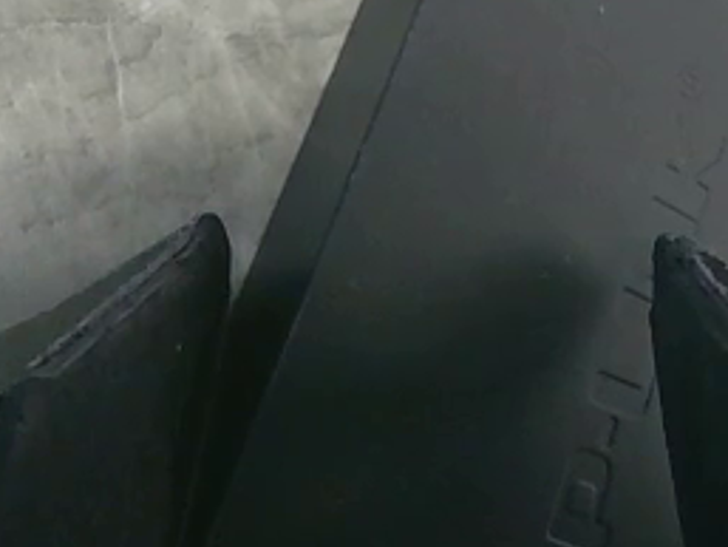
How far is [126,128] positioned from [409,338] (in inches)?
1.89

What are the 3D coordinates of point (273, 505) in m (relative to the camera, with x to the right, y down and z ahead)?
(-0.010, 0.027, 0.136)

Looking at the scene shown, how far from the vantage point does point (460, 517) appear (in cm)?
14.6

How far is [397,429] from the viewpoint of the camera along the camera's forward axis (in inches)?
5.61

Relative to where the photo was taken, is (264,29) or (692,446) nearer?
(692,446)

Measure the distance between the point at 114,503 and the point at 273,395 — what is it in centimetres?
2.6

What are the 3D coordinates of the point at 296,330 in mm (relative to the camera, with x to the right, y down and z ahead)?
(-8, 6, 137)

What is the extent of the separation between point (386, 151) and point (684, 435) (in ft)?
0.164

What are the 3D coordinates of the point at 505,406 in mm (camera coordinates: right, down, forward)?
(19, 17, 148)

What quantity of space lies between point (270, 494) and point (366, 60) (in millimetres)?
58

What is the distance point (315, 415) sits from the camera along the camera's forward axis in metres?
0.138

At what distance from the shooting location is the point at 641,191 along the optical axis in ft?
0.515

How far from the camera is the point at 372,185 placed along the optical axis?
14.1 cm

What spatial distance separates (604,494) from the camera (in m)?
0.155

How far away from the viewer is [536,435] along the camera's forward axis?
5.92 inches

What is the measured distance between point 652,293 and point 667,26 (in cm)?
4.0

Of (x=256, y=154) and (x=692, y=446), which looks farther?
(x=256, y=154)

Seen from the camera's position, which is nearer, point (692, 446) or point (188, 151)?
point (692, 446)

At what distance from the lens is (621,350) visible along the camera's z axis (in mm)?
156

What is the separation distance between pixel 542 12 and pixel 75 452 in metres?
0.086

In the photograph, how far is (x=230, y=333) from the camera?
0.154 m
